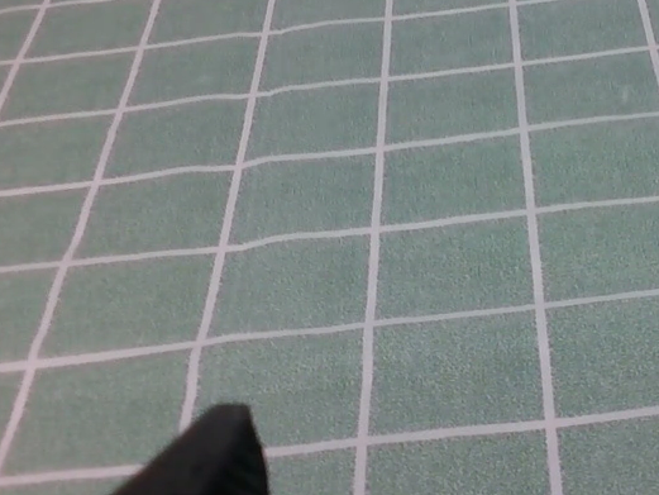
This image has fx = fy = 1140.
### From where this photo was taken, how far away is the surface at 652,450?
Roughly 0.276 m

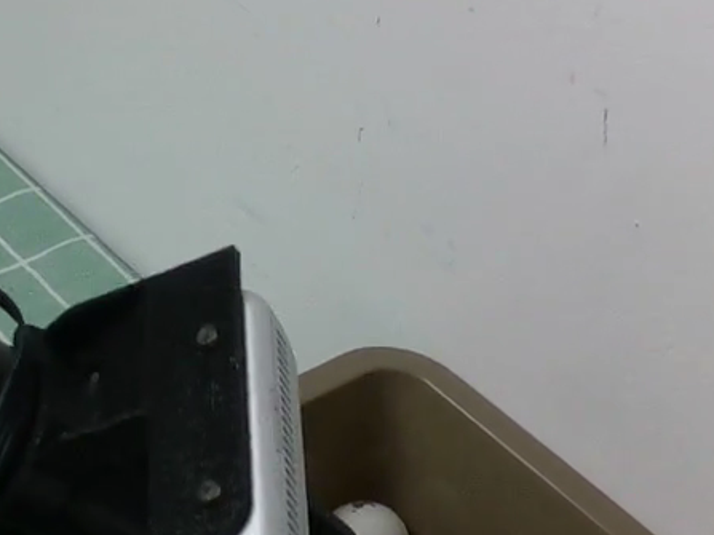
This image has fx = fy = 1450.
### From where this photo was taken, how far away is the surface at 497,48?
Roughly 0.544 m

